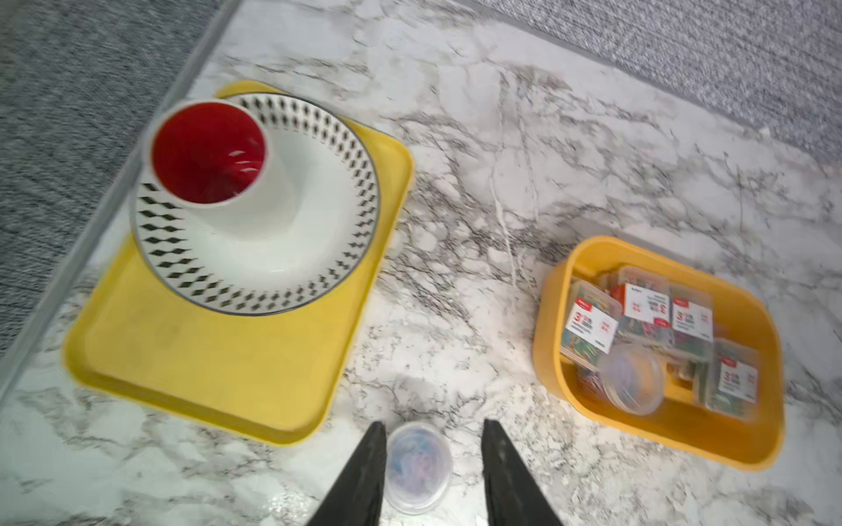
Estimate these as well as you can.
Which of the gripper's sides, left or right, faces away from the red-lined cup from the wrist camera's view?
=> right
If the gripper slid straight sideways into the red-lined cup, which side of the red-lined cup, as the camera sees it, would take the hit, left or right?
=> right
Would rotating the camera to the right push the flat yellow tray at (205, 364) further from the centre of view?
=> yes
